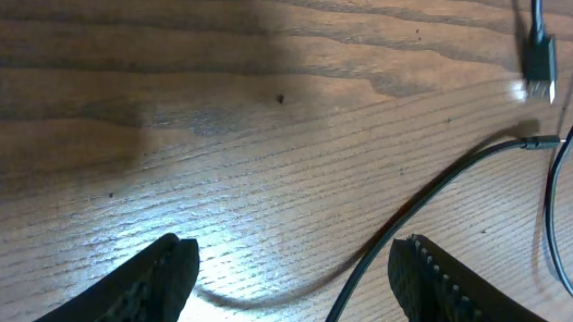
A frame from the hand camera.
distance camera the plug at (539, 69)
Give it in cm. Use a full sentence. The distance between the lens and the plug at (539, 69) is 21 cm.
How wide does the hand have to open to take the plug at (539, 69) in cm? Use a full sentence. Edge to edge, the plug at (539, 69) spans 2 cm.
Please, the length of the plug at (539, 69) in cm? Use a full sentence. The object referred to as the plug at (539, 69) is roughly 4 cm long.
